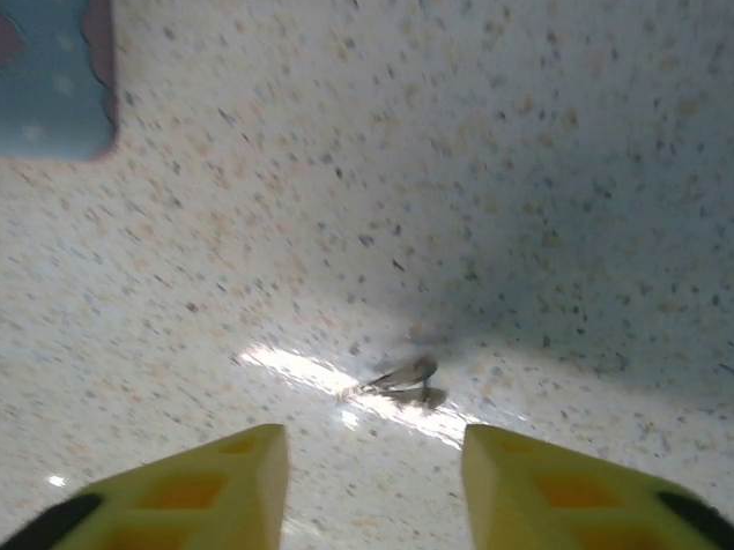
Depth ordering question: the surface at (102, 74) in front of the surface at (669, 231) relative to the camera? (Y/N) N
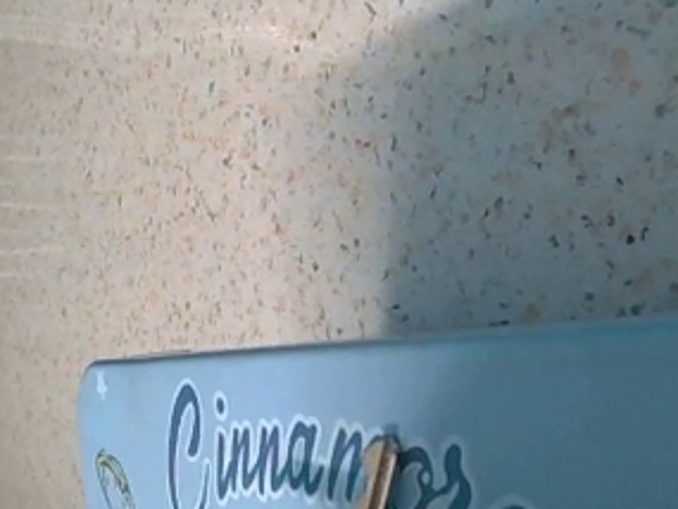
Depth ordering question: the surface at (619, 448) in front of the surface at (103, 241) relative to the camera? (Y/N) Y
